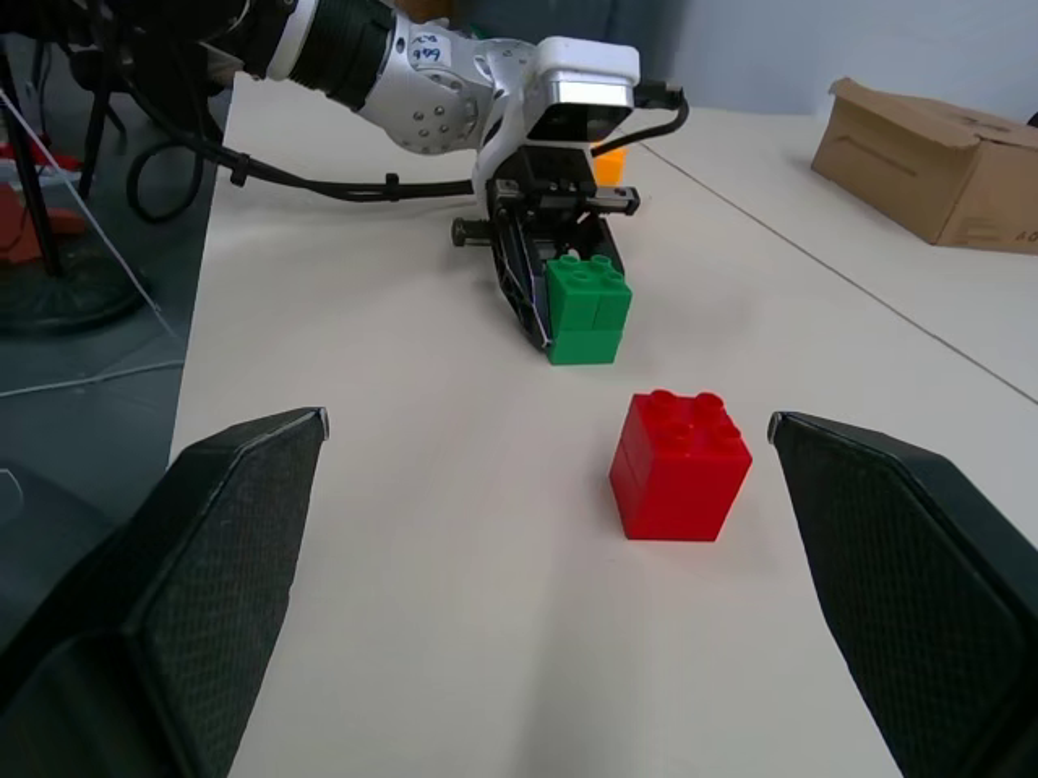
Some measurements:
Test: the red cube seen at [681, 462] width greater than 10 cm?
No.

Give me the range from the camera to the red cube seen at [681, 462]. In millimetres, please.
~188 mm.

